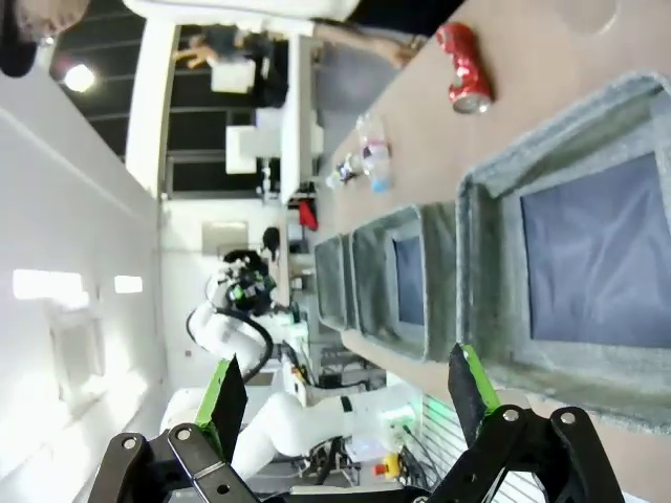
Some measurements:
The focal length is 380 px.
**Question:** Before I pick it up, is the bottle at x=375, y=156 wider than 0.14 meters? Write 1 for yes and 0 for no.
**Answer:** 0

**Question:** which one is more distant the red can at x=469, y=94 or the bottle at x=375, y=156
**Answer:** The bottle

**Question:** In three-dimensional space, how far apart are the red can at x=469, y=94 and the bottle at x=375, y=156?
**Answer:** ~13.2 inches

